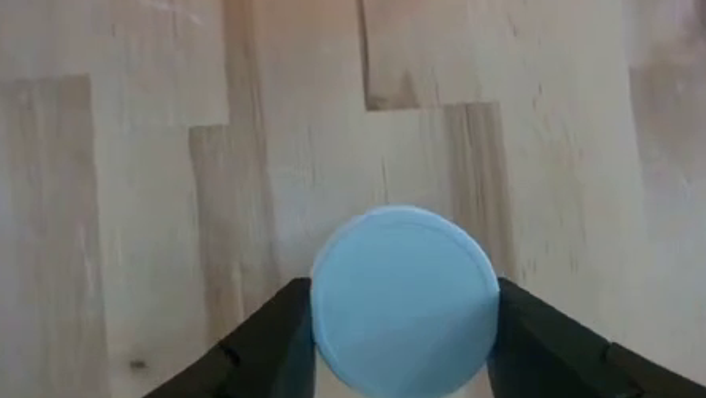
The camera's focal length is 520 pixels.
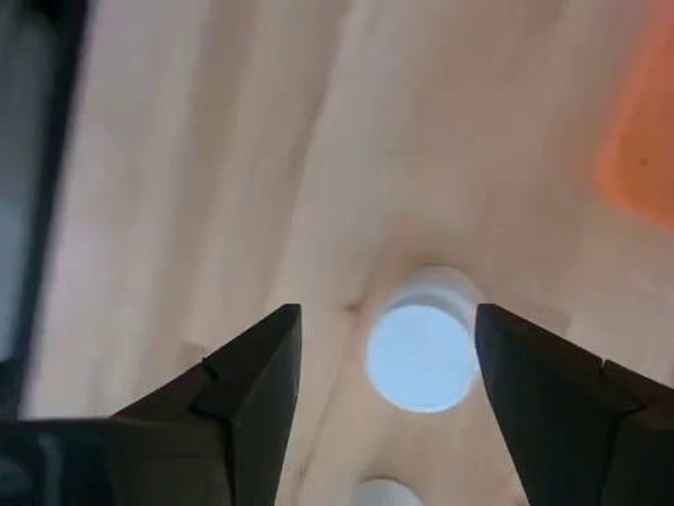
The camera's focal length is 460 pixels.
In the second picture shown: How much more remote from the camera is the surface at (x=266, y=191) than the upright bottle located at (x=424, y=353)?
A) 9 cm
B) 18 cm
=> A)
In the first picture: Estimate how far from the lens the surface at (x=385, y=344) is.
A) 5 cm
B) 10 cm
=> B)
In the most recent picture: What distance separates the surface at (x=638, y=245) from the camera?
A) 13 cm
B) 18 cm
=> B)
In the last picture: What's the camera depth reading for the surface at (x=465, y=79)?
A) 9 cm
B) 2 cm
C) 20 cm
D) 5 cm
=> C)
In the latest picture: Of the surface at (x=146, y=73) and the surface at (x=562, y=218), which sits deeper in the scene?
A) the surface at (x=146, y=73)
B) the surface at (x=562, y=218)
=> A)
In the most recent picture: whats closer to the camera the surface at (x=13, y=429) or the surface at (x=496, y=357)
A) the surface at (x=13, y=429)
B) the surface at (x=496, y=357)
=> A)
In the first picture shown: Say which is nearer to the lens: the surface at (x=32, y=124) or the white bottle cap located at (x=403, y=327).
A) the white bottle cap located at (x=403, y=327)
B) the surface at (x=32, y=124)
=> A)
